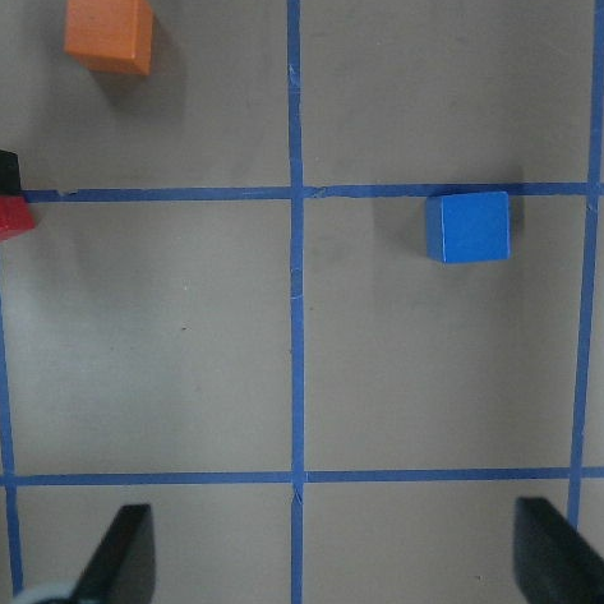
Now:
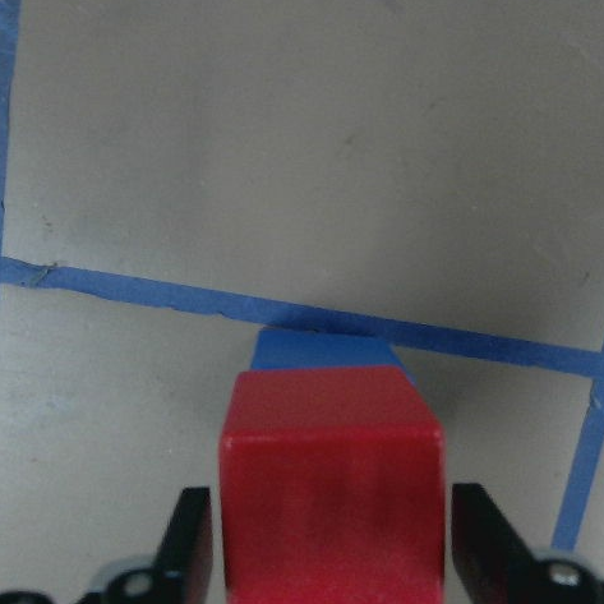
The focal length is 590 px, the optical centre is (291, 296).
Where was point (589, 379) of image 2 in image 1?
[583, 196]
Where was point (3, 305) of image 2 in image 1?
[306, 209]
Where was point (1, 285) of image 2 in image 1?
[304, 199]
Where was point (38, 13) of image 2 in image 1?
[308, 74]
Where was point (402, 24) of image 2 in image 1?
[468, 49]
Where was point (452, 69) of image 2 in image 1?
[494, 64]
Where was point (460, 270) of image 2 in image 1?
[513, 154]
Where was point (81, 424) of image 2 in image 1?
[347, 260]
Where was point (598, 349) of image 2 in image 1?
[585, 180]
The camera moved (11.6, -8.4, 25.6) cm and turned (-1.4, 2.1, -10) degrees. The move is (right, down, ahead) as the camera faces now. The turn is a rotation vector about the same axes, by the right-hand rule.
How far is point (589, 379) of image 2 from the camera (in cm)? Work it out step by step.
Same point in image 1: (583, 196)
Lens distortion: small
Without the rotation = (583, 196) rotated by (1.4, -2.1, 10) degrees = (571, 233)
Disparity in y = 233 − 379 = -146 px
Pixels from centre = 233 − 296 = -63 px
Depth = (focal length × move down − pixels from centre × move ahead) ÷ disparity = (590 × (-8.4) − (-63) × 25.6) ÷ (-146) = (-4956 − (-1612.8)) ÷ (-146) = -3343.2 ÷ (-146) = 22.9 cm
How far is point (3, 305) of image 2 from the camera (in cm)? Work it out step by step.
Same point in image 1: (306, 209)
Lens distortion: small
Without the rotation = (306, 209) rotated by (1.4, -2.1, 10) degrees = (301, 196)
Disparity in x = 301 − 3 = 298 px
Pixels from centre = 301 − 291 = 10 px
Depth = (focal length × move right − pixels from centre × move ahead) ÷ disparity = (590 × 11.6 − 10 × 25.6) ÷ 298 = (6844 − 256) ÷ 298 = 6588 ÷ 298 = 22.1 cm
